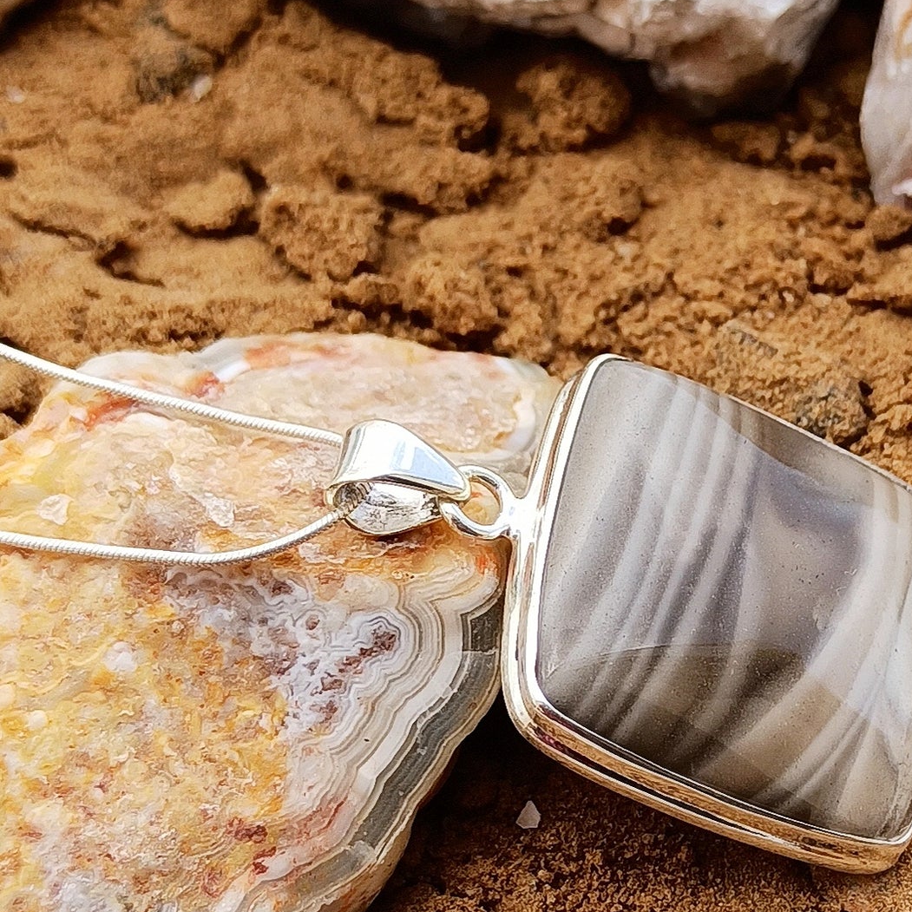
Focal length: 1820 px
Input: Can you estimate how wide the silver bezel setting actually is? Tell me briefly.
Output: About 2.8 cm across.
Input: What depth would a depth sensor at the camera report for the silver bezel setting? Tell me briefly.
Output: Roughly 11.2 cm.
